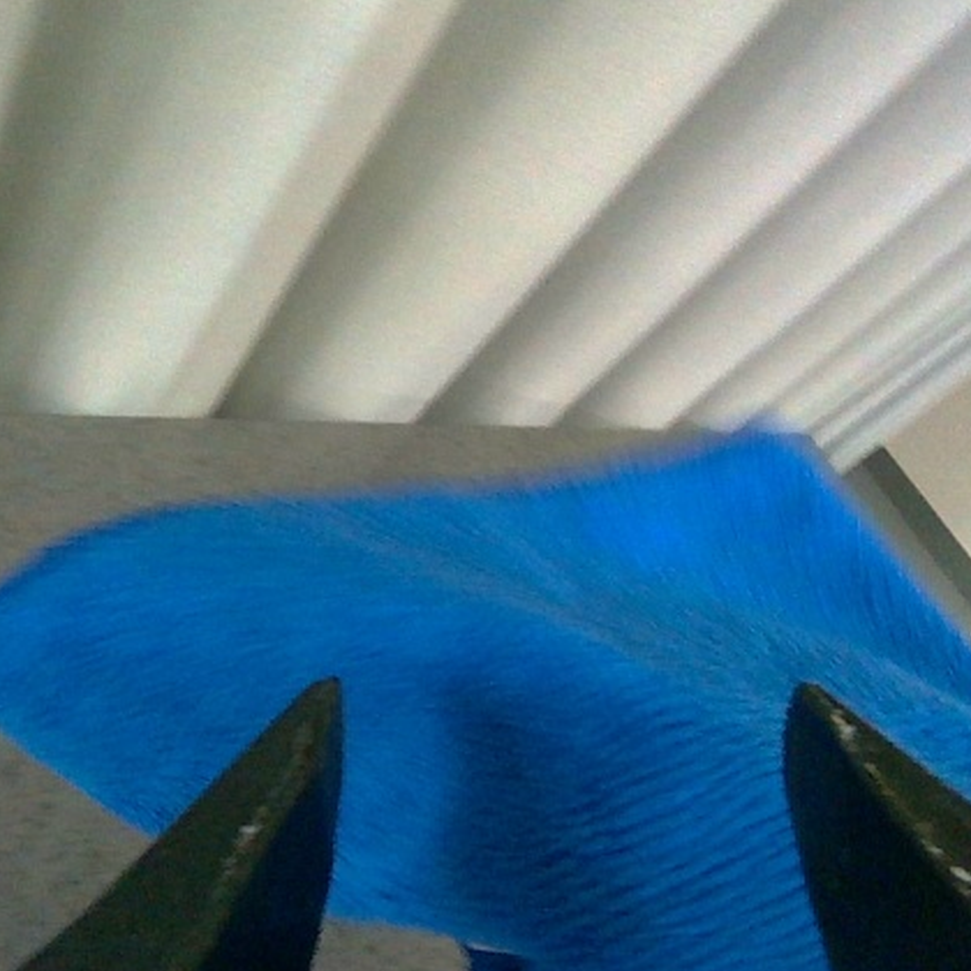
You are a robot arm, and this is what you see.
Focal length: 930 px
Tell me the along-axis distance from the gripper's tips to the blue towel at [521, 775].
Around 1.5 centimeters forward.
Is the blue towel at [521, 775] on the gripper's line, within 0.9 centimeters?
no
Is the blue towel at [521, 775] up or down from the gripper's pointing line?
Move down.
